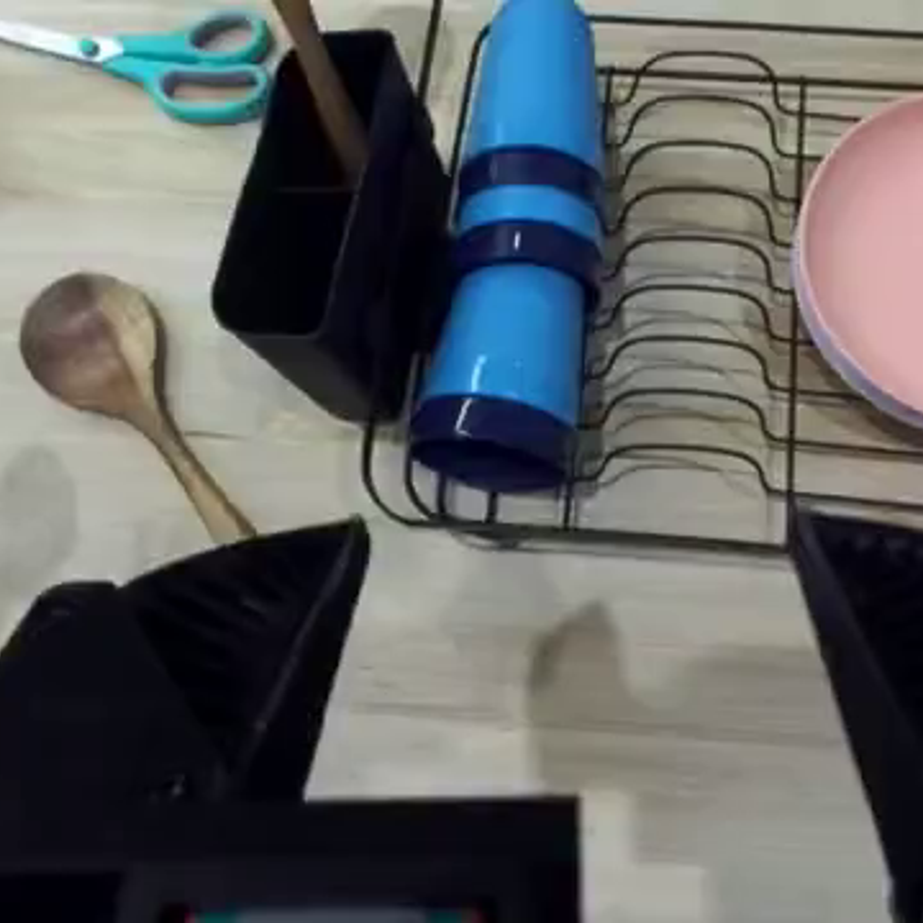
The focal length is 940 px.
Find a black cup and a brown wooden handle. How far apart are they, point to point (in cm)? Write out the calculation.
Black cup: at (339, 273), depth ~ 37.5 cm
Brown wooden handle: at (344, 132), depth ~ 43.0 cm
Offset across the image ~ 7.6 cm
Depth offset = 43.0 - 37.5 = 5.5 cm
Straight-line distance = sqrt(offset across the image**2 + depth offset**2) = sqrt(7.6**2 + 5.5**2) = 9.4 cm
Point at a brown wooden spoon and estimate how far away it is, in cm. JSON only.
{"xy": [88, 334], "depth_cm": 51.6}
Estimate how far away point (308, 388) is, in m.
0.42
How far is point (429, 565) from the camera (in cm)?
48.1
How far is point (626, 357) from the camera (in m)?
0.51
